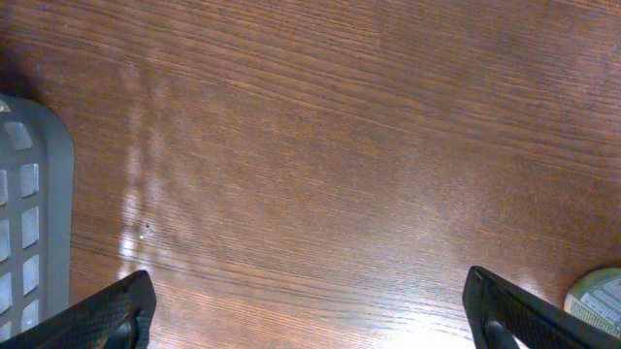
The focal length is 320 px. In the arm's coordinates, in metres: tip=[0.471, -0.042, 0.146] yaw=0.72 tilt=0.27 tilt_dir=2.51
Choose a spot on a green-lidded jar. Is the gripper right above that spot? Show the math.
Green-lidded jar: at (594, 296)
Where the gripper would land: (322, 181)
Gap right in the picture ≈ 0.211 m
Gap up in the picture ≈ -0.083 m
Picture right, in the arm's axes = (cos(yaw), sin(yaw)) = (cos(0.72), sin(0.72)) = (0.752, 0.659)
Picture up, in the arm's axes = (-sin(yaw), cos(yaw)) = (-0.659, 0.752)
Move = gap right · picture right + gap up · picture up = 0.211 · (0.752, 0.659) + (-0.083) · (-0.659, 0.752) = (0.213, 0.077) m
Target = tip + move = (0.471, -0.042) + (0.213, 0.077) = (0.684, 0.035) m
Length of the move = √(0.213² + 0.077²) = 0.226 m
Lined up (within 0.02 m)? 0.226 ≥ 0.02, so no
